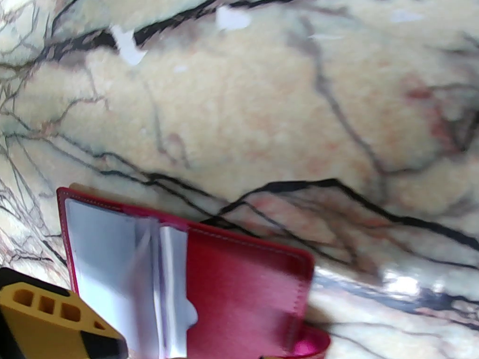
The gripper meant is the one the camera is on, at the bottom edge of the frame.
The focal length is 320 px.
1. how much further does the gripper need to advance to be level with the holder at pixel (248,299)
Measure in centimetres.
about 4.0 centimetres
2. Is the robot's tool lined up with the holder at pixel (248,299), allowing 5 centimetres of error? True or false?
true
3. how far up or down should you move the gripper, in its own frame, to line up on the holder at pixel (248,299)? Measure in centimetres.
2.1 centimetres down
